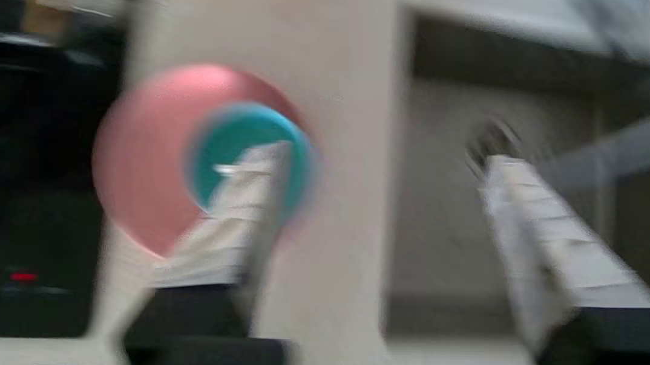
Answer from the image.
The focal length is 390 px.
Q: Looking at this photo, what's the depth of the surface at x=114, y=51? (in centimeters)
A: 42.2 cm from the camera.
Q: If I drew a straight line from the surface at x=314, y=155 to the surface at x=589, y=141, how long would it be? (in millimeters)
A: Around 645 mm.
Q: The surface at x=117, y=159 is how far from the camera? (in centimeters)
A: It's 40.7 cm away.
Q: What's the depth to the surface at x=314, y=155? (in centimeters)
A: Roughly 43.8 cm from the viewpoint.
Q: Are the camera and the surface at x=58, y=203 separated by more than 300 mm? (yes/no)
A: Yes.
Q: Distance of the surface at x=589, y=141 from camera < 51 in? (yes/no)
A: Yes.
